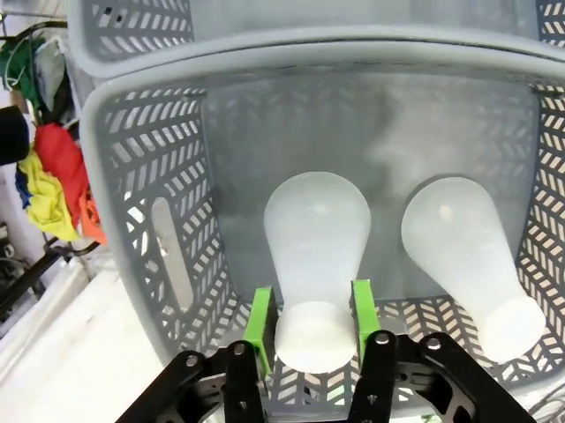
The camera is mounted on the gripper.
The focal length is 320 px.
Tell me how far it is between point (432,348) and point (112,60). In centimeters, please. 17.3 centimetres
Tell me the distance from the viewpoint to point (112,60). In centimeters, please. 11.8 centimetres
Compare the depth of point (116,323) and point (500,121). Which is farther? point (116,323)
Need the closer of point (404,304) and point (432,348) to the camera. point (432,348)
